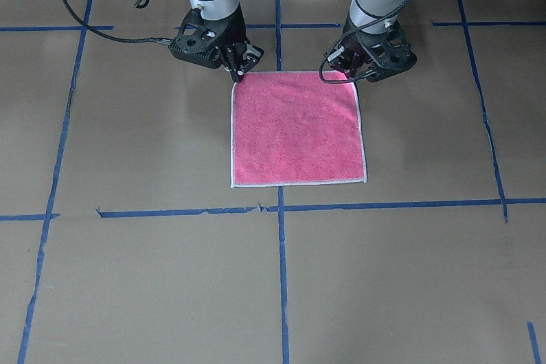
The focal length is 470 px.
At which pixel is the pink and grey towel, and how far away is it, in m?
(288, 128), 0.896 m
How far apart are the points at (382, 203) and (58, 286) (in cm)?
55.4
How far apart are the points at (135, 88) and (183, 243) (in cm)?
32.6
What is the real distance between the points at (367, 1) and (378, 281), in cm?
44.6
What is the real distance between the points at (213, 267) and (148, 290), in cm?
10.9
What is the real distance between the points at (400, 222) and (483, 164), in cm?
20.0
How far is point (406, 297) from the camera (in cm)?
78.1
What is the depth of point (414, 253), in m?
0.81
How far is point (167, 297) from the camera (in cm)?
76.5
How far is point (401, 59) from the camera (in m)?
0.75
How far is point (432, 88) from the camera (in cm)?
95.3
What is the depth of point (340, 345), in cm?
74.8
